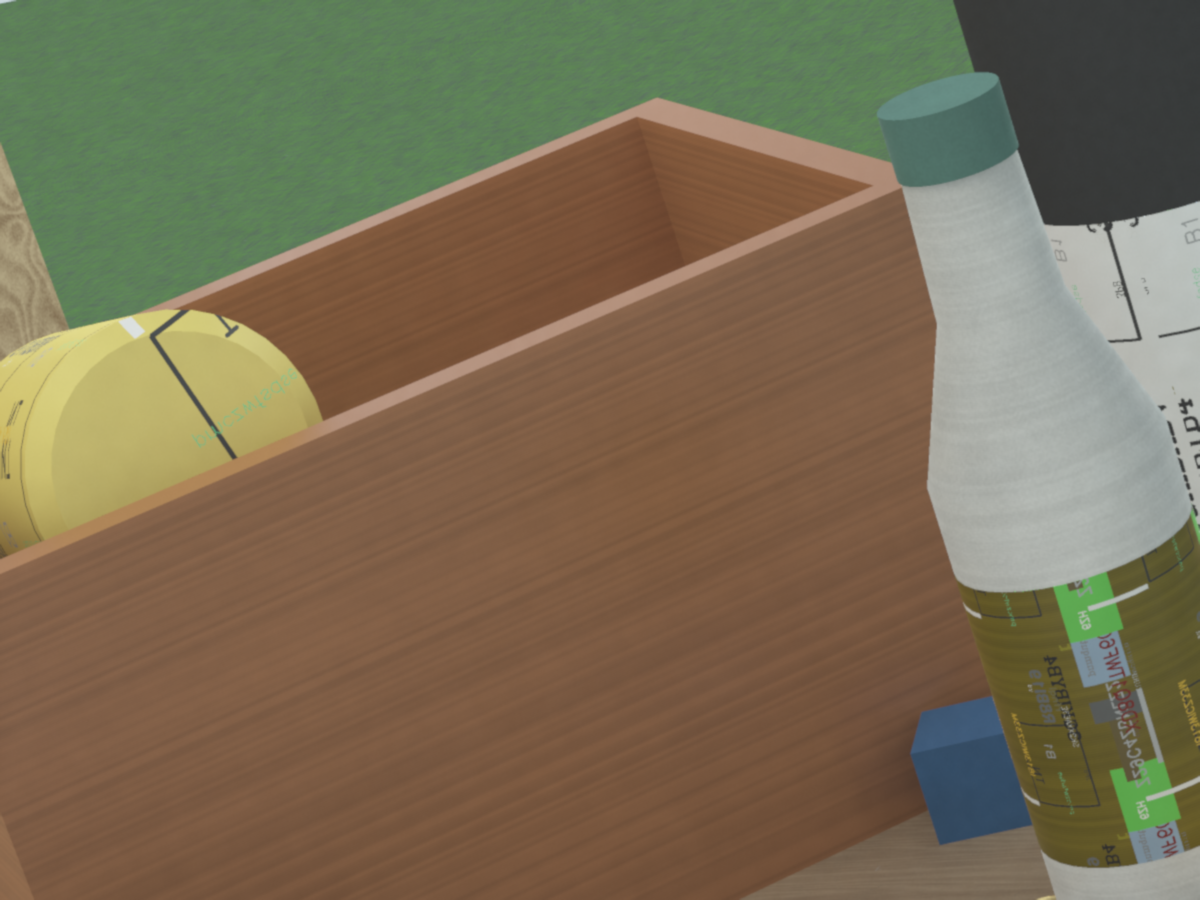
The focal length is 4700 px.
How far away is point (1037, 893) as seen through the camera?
1.241 meters

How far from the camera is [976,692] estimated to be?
131.5 centimetres

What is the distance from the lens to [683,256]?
146.3 cm

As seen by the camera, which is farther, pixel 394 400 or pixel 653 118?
pixel 653 118

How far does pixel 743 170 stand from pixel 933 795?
0.679 ft

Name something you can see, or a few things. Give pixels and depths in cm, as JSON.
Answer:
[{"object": "block", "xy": [967, 772], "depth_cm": 128.2}]

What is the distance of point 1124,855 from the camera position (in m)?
1.141

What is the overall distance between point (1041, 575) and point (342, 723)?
220 mm

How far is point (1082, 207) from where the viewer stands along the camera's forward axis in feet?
4.080

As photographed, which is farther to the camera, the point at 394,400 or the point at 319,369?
the point at 319,369

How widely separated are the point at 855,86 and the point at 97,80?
1.643m

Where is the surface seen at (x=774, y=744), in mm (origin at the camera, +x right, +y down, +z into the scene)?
(48, 81, 1295)

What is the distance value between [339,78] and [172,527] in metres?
4.694

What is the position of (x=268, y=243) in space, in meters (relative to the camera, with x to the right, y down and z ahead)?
(-0.366, -0.228, 5.192)

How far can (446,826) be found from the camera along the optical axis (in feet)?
4.144

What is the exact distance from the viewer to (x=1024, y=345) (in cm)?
111.2

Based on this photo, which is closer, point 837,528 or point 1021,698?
point 1021,698

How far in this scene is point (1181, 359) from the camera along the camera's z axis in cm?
124.9
